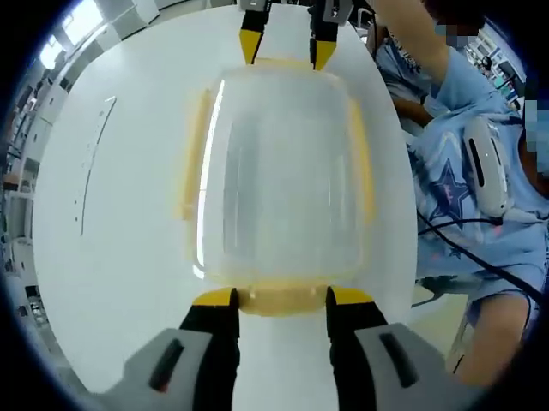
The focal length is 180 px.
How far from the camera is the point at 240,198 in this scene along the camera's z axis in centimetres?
19.3

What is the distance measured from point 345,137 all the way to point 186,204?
0.217 metres

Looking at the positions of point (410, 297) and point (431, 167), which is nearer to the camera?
point (410, 297)

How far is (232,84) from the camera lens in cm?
21.8

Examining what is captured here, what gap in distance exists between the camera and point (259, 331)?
17.7cm

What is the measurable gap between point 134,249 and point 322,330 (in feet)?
0.876

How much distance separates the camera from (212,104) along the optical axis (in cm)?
21.5

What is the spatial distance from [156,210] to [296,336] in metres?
0.235

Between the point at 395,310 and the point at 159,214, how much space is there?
34.7cm

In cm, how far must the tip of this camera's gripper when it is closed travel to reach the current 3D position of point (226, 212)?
9.7

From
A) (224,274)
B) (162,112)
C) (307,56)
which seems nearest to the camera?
(224,274)

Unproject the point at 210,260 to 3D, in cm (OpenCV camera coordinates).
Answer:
(-7.7, 6.3, 18.6)

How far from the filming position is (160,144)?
205 mm

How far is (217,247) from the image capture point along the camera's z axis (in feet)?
0.619

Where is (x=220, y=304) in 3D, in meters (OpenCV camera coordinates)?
(-0.031, 0.053, 0.082)

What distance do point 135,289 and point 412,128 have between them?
2.802 feet

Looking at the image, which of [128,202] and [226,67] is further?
[226,67]

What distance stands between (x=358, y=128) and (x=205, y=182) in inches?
8.58

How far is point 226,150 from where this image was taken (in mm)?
204

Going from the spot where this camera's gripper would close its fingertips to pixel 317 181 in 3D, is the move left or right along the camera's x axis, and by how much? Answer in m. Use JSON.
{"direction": "right", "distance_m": 0.047}

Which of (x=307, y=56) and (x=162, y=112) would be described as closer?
(x=162, y=112)

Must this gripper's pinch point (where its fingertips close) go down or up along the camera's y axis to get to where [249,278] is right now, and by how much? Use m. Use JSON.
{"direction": "down", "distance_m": 0.027}

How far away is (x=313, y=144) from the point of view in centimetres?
21.0

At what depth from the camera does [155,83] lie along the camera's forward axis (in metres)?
0.224

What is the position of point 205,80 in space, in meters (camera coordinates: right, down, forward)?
(-0.120, -0.202, 0.226)

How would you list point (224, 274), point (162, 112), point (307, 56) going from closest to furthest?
point (224, 274)
point (162, 112)
point (307, 56)

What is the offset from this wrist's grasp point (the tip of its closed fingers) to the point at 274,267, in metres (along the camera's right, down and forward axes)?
(-0.002, 0.014, 0.056)
